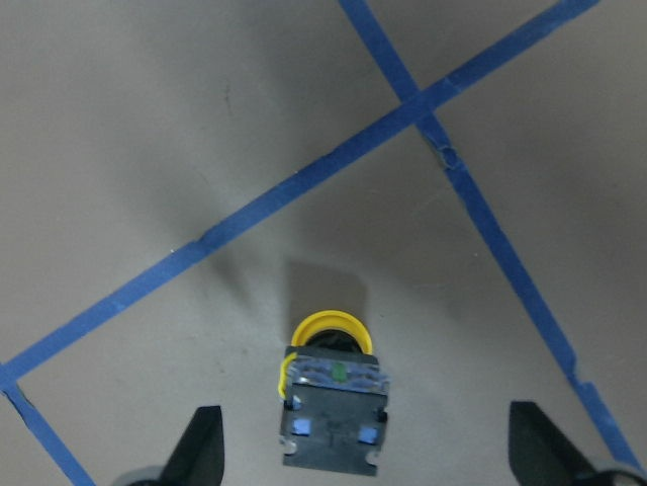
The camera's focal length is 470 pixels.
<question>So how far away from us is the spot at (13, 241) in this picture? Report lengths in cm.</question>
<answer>roughly 22.2 centimetres</answer>
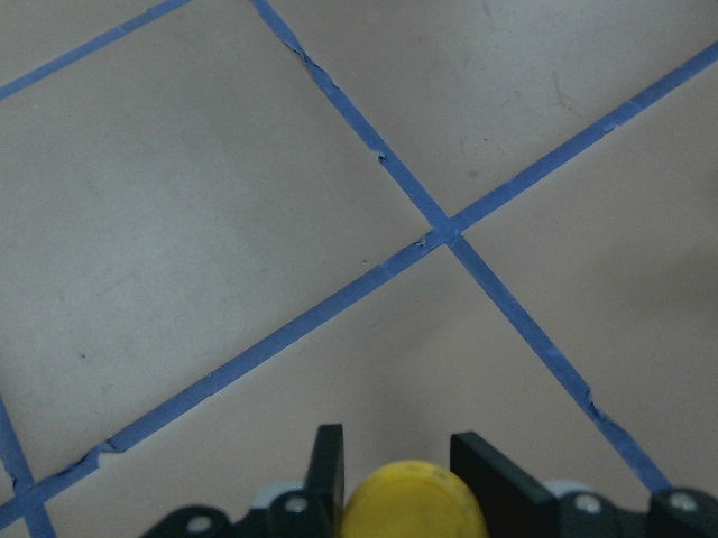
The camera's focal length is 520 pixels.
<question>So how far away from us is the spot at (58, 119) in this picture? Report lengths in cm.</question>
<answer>roughly 32.2 centimetres</answer>
